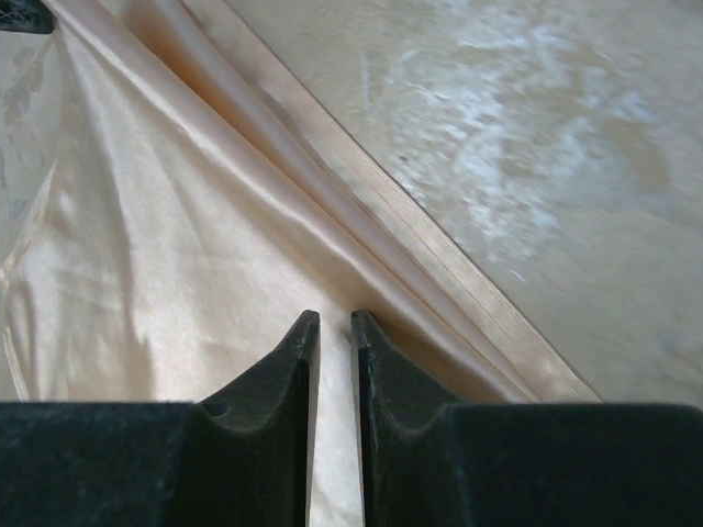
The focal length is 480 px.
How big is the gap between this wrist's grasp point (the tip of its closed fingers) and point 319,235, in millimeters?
29

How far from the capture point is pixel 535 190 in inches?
5.03

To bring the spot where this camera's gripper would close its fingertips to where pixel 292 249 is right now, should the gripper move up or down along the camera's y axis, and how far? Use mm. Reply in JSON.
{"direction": "up", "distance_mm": 22}

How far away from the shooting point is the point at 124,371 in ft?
0.729

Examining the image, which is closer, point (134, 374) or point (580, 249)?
point (580, 249)

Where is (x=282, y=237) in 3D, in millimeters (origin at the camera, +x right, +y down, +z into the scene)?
(-24, -9, 168)

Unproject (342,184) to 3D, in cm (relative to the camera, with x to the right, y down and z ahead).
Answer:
(-0.3, -2.6, 16.1)

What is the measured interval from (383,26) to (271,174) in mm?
61

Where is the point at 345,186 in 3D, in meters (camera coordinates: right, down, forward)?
(-0.002, -0.026, 0.161)

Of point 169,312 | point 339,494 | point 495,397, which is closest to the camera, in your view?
point 495,397

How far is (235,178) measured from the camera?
0.576 feet

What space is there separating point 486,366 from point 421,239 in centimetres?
4.1

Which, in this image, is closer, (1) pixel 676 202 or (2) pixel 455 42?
(1) pixel 676 202

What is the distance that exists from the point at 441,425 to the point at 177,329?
18.3 centimetres

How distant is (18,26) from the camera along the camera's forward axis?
18.4cm

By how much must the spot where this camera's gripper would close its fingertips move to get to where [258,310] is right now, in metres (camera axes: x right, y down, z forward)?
(-0.030, 0.000, 0.027)

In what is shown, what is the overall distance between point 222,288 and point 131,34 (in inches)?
4.70

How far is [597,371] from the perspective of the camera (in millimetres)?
119

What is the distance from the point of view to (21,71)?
0.299 meters

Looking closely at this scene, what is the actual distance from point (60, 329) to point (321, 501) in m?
0.184

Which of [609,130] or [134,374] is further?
[134,374]

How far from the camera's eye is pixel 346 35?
0.162 metres

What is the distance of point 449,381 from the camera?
137mm

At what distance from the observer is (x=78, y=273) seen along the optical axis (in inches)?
9.74

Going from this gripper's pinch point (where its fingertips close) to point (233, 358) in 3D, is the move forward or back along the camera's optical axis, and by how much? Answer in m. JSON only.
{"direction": "forward", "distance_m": 0.035}

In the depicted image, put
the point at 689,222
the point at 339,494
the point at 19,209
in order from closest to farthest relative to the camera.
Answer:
the point at 689,222 → the point at 339,494 → the point at 19,209

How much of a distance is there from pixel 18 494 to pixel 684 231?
0.128m
